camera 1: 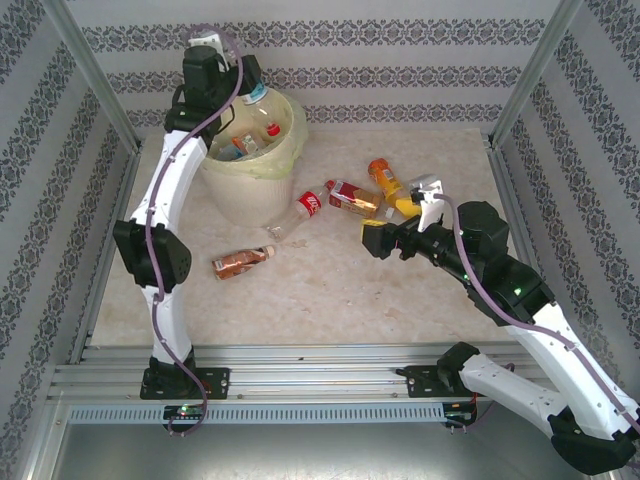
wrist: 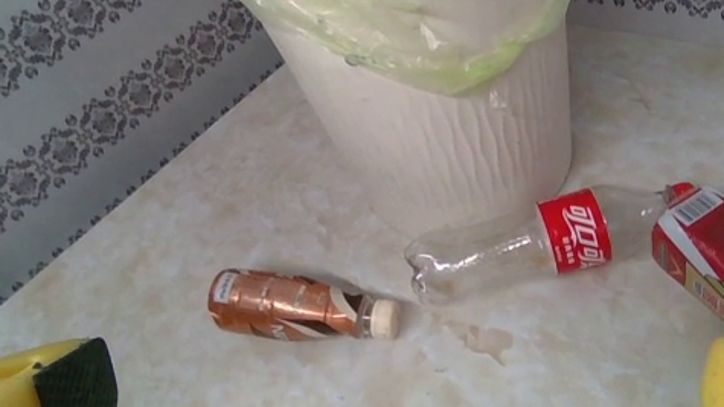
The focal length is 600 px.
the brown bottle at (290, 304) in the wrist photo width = 5 centimeters.
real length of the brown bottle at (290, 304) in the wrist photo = 17 centimeters.
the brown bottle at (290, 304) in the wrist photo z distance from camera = 50 centimeters.
